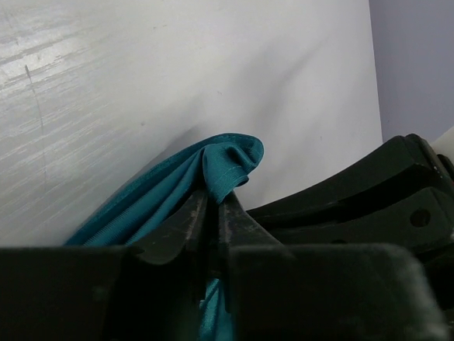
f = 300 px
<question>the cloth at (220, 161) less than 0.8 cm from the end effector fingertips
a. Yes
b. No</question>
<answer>b</answer>
